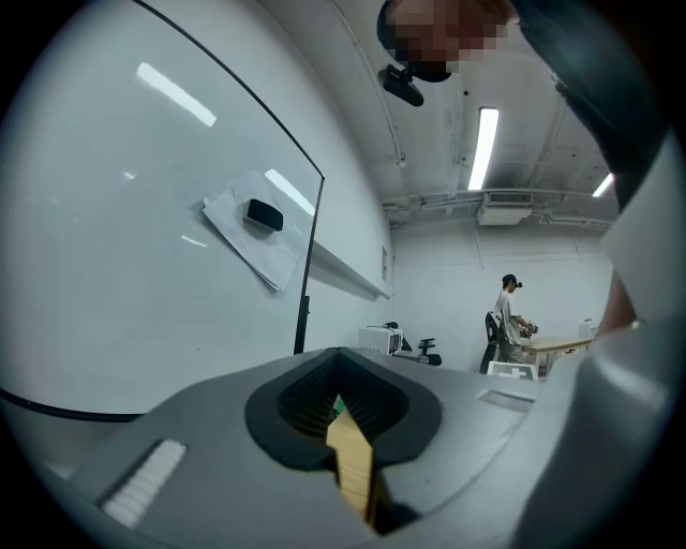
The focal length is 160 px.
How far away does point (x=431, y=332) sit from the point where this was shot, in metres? 2.669 metres
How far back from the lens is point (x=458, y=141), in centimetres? 158.0 centimetres
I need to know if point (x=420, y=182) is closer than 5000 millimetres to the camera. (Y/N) Y
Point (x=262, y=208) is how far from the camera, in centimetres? 38.8 centimetres
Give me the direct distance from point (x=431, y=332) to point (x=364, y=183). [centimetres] 274.5 centimetres
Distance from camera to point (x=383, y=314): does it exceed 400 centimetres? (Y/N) N
